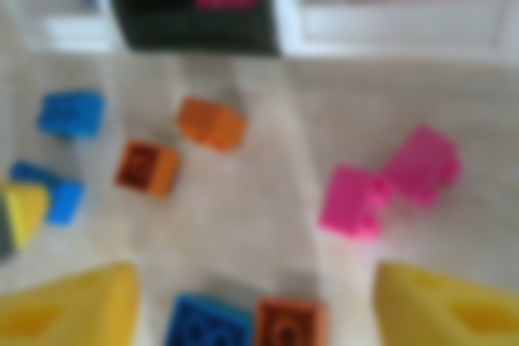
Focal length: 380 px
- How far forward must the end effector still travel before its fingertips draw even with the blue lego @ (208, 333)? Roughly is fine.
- 7cm
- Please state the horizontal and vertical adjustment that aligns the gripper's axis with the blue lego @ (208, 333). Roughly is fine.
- 2cm to the left and 10cm down
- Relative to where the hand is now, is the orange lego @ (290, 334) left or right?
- right
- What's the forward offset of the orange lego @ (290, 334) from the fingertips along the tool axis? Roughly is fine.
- 6cm
